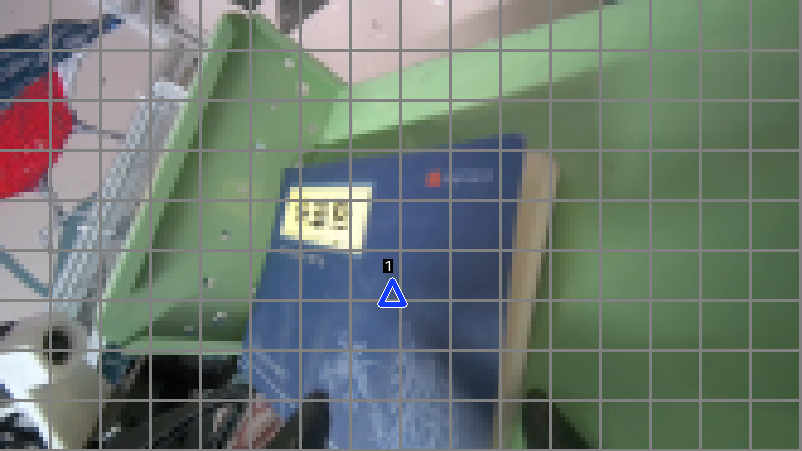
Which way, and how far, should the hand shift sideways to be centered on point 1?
left 1.1 cm
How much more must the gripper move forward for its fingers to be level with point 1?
about 3.7 cm
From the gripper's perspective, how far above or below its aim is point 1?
up 1.2 cm
